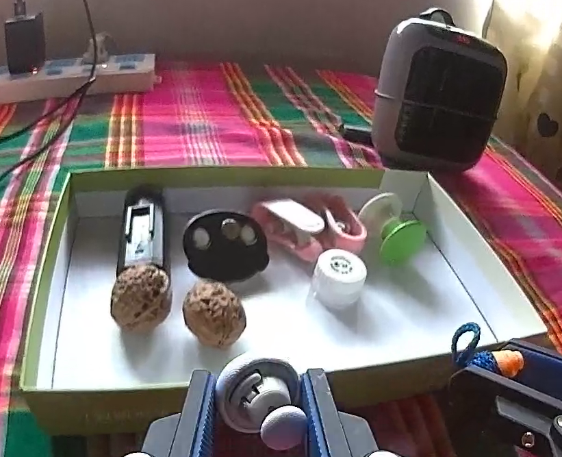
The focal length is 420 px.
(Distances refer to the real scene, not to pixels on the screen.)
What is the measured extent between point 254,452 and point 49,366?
9.4cm

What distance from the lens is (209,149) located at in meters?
0.334

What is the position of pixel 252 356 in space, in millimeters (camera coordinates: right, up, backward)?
(-8, -35, -111)

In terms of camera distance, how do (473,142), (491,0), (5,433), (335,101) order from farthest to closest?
(491,0) > (335,101) > (473,142) > (5,433)

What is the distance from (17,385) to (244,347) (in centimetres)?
10.7

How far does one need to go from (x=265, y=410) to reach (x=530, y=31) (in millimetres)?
822

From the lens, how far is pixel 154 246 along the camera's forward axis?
0.672 ft

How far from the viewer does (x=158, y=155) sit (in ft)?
1.033

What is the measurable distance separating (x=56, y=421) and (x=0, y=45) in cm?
56.2

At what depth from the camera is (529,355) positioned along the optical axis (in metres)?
0.140

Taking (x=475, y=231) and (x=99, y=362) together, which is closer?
(x=99, y=362)

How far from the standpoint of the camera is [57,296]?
0.182m

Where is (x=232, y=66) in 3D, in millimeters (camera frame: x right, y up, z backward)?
(-62, 219, -537)

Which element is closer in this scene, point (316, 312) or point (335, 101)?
point (316, 312)

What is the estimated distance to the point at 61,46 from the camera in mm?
498

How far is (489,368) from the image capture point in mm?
133

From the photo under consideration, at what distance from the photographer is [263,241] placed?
23.0 cm

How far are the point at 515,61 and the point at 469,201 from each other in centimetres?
52.9

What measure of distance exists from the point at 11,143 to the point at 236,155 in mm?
200

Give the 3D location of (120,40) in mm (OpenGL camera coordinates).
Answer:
(-220, 272, -525)

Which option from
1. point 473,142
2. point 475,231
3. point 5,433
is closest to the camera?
point 5,433

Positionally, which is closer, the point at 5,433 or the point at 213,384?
the point at 213,384

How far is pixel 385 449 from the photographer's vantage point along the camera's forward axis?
16.0cm
